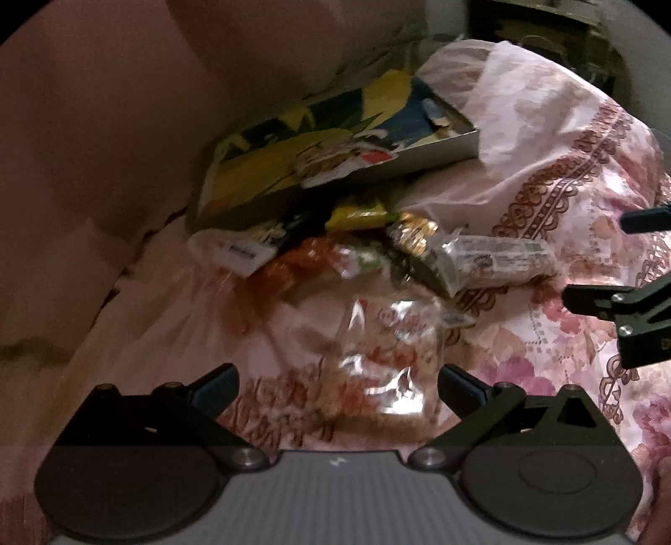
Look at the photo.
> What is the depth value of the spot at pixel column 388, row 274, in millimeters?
251 millimeters
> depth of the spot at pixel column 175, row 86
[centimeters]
33.0 centimeters
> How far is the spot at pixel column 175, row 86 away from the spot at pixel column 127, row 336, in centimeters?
35.2 centimeters
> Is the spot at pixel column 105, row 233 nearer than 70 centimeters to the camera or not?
yes
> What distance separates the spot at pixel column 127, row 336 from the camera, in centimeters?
23.5 centimeters
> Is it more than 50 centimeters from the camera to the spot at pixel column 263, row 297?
no
